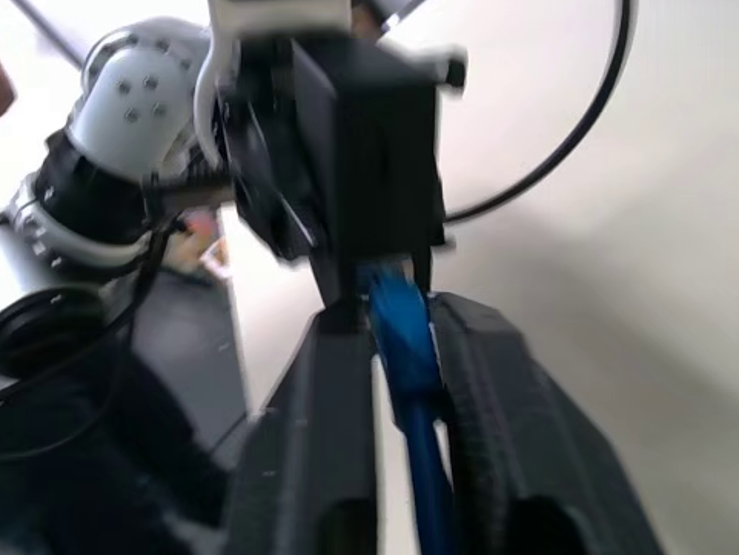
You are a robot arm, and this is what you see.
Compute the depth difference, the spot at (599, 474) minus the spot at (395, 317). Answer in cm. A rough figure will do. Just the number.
-3
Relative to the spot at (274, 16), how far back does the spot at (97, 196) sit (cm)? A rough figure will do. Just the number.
11
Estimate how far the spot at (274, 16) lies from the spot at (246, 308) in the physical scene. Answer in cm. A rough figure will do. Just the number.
27
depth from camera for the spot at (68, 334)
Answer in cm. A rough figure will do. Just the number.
28
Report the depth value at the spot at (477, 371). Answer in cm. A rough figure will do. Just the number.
7
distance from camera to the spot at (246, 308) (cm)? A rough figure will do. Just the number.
41
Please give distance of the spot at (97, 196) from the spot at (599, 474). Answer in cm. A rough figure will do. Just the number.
26
